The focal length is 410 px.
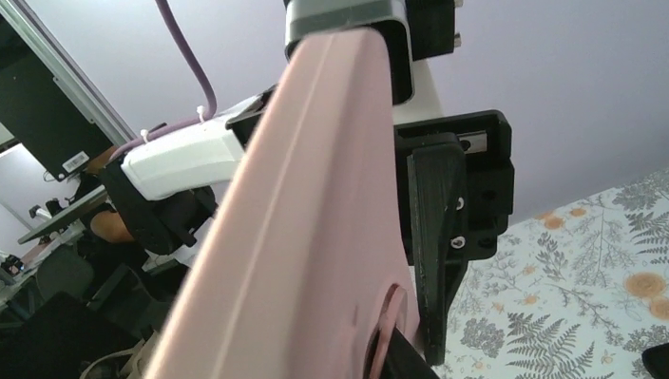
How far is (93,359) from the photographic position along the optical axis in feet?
4.20

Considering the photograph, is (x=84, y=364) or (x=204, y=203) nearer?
(x=204, y=203)

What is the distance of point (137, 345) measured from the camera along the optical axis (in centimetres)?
136.9

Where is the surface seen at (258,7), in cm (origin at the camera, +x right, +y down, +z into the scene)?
(-11.8, -28.1, 63.6)

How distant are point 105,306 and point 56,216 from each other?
118.02 inches

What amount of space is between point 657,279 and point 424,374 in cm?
58.5

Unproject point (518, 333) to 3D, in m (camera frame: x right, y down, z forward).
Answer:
(0.244, 0.192, 0.542)

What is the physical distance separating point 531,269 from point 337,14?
58.9cm

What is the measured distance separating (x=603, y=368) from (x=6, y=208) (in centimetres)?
435.3

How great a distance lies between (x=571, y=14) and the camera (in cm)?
60.9

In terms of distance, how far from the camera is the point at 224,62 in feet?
2.24

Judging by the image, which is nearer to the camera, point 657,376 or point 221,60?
point 657,376

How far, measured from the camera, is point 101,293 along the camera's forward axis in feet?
11.27

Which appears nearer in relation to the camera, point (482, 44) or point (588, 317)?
point (588, 317)

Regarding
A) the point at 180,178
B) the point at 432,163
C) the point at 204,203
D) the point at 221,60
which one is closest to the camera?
the point at 432,163

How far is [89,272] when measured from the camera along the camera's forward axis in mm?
1947

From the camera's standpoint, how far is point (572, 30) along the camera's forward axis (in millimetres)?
619

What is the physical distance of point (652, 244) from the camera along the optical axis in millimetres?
550

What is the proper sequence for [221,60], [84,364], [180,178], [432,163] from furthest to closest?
[84,364] > [221,60] > [180,178] > [432,163]

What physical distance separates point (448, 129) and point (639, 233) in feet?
1.78

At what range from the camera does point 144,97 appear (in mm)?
730

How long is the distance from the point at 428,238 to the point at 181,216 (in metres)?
0.37

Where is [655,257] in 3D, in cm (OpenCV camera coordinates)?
(41.1, 8.8, 53.2)
